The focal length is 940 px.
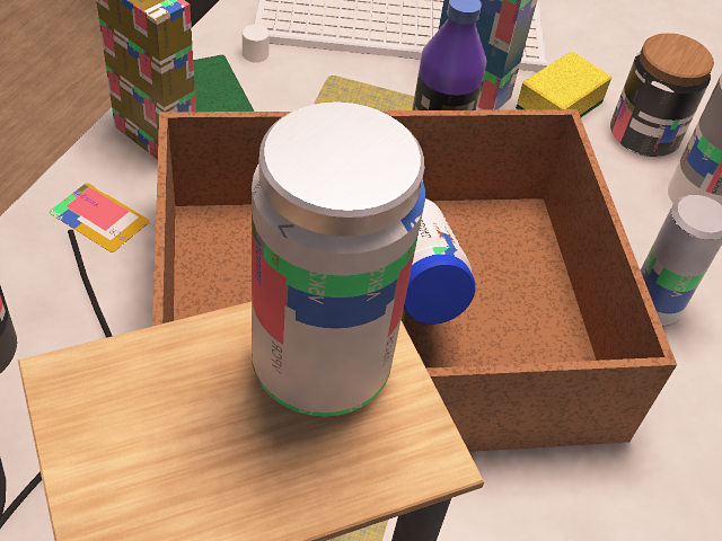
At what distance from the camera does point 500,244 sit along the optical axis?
0.96 meters

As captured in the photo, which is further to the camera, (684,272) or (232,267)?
(232,267)

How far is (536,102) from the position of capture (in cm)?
107.1

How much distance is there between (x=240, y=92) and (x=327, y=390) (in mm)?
647

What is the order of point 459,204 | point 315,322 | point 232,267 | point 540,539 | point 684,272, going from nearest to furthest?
1. point 315,322
2. point 540,539
3. point 684,272
4. point 232,267
5. point 459,204

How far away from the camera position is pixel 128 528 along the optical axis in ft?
1.41

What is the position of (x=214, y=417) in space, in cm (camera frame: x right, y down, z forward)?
(-7.3, 7.4, 47.2)

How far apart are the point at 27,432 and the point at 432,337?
1.185ft

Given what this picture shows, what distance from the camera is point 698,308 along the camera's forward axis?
0.93 meters

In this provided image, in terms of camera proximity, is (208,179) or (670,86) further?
(670,86)

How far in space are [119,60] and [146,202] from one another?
14.2 cm

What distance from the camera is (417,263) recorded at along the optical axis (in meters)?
0.77

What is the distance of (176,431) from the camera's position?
18.30 inches

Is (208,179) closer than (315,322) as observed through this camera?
No

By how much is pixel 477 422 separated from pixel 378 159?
16.77 inches

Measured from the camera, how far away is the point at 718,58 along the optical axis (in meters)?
1.20

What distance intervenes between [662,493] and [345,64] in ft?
2.00

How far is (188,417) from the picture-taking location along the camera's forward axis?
470 mm

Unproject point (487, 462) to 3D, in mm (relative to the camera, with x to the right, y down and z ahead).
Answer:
(107, 163, 798)

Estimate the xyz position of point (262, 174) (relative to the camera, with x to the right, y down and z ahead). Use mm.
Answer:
(-40, -39, 378)

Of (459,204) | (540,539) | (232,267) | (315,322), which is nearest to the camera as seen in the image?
(315,322)

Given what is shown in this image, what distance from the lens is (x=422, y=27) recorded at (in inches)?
45.60

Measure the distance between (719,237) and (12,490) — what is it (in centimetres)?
62.0
